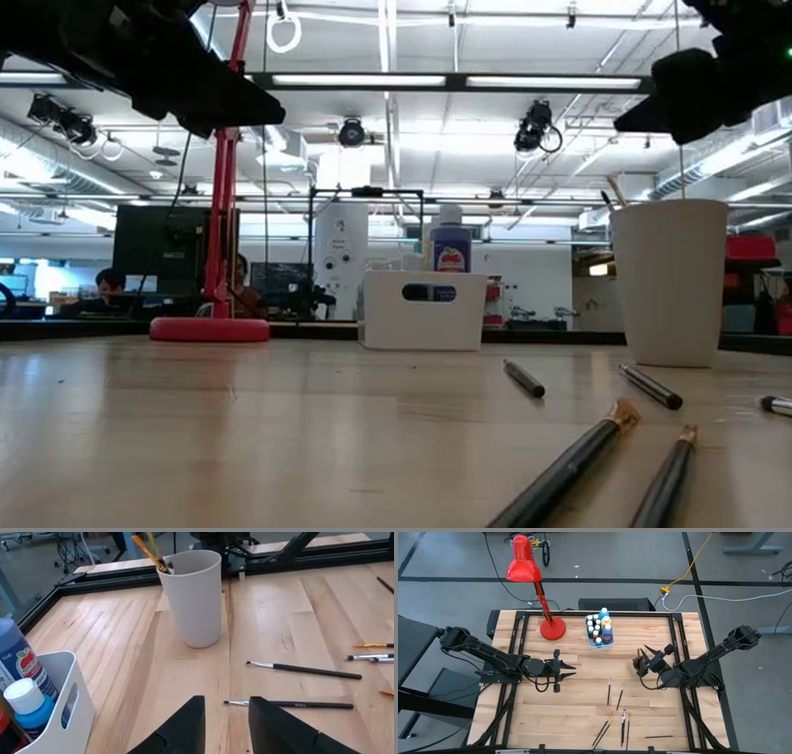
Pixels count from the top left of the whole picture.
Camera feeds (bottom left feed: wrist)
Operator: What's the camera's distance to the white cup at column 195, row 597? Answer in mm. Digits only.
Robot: 368
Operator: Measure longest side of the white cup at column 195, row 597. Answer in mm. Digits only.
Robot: 131
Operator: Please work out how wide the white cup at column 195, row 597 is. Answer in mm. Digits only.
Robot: 69
